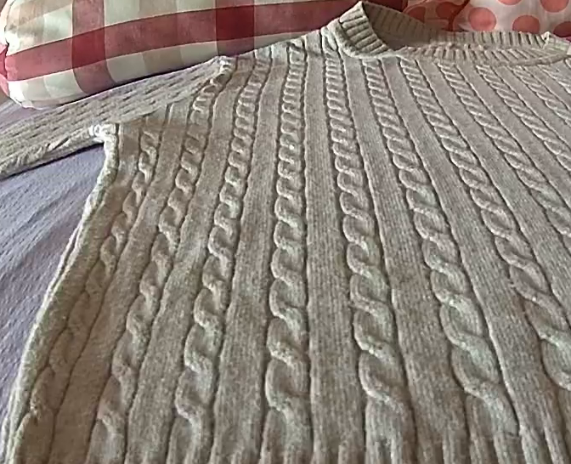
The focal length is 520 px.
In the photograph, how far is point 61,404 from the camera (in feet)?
0.467

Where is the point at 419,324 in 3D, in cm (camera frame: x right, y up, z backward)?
(3.9, -2.7, -14.9)

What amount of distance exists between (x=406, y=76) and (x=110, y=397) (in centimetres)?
30.7

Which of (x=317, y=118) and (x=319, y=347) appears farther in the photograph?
(x=317, y=118)

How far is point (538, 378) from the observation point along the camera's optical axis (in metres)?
0.124

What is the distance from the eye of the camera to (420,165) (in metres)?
0.235

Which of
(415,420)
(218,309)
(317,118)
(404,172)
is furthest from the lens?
(317,118)

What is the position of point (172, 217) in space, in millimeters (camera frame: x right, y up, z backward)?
(-49, 7, -224)

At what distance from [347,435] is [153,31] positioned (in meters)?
0.420

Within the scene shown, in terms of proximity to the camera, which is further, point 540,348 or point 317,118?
point 317,118

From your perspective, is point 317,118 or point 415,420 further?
point 317,118

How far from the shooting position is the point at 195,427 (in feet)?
0.425

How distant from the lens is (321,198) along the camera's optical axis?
219mm

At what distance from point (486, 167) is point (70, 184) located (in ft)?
0.758

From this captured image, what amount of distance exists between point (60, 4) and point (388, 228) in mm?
421

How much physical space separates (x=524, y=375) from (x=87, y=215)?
0.649 ft

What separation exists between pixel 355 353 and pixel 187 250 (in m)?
0.088

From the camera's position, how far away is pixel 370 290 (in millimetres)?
166

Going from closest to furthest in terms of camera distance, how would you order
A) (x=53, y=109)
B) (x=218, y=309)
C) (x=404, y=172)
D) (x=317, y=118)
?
1. (x=218, y=309)
2. (x=404, y=172)
3. (x=317, y=118)
4. (x=53, y=109)

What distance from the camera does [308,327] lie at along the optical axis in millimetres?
156

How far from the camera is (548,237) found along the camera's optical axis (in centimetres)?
17.6

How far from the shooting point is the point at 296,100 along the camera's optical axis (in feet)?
1.118

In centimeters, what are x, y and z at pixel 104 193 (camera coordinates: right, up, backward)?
(-9.1, 2.3, -25.2)
